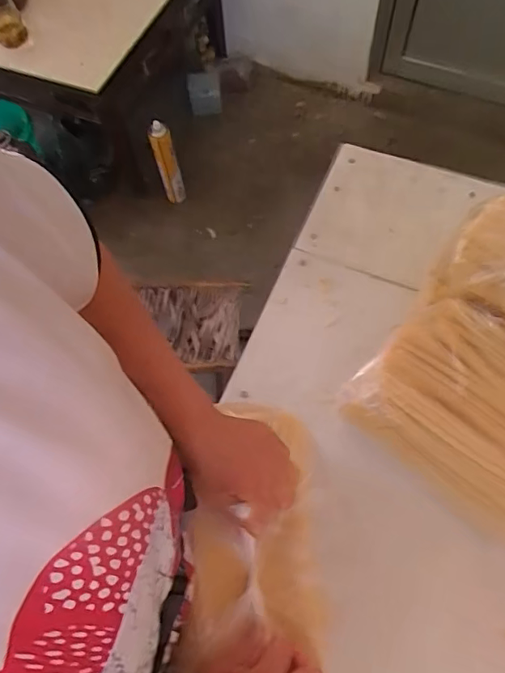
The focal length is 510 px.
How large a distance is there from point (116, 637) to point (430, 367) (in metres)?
0.485

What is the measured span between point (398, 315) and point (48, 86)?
128.7cm

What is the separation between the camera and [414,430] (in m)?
0.612

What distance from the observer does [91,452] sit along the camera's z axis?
26.1 cm

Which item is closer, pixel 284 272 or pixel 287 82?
pixel 284 272

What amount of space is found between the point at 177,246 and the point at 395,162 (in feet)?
3.292

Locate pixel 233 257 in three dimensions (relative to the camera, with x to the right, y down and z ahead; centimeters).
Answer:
(-6.4, -27.5, 177.3)

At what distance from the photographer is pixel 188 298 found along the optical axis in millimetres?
1323

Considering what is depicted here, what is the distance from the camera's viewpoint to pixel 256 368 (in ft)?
2.517

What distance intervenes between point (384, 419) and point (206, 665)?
0.339m

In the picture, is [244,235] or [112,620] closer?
[112,620]

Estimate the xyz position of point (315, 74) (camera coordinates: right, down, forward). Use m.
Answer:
(0.296, -1.231, 2.376)

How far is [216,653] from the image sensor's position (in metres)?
0.423

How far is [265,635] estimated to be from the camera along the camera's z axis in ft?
1.473

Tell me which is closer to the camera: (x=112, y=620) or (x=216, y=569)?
(x=112, y=620)

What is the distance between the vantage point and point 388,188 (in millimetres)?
959

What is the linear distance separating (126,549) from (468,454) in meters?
0.447

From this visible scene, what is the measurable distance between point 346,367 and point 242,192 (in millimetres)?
1248

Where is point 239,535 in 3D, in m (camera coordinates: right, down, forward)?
(-0.011, 0.187, 0.473)

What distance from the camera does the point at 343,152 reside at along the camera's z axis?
994 millimetres

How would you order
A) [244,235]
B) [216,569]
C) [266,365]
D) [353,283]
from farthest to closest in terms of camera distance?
[244,235] > [353,283] > [266,365] > [216,569]

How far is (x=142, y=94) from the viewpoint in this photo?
6.188 ft

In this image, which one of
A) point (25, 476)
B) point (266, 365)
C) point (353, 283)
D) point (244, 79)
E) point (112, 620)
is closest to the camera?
point (25, 476)
